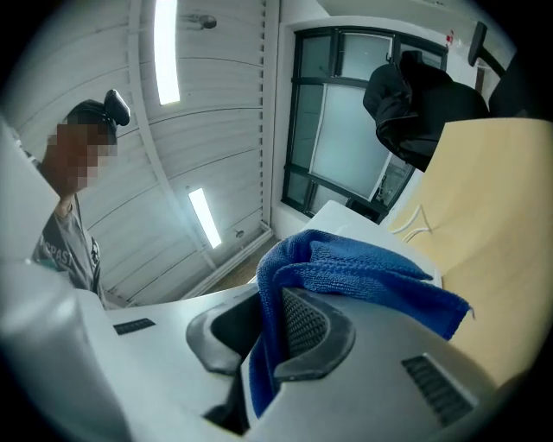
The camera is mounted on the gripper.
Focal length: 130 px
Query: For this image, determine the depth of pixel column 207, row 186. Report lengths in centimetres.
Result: about 202.9cm
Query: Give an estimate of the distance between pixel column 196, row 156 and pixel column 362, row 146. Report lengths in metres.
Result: about 2.543m
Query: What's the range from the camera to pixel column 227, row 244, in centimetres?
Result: about 320.5cm
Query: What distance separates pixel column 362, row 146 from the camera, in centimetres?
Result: about 169.5cm
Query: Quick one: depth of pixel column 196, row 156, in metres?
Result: about 1.625m
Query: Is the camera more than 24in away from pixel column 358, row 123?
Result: yes
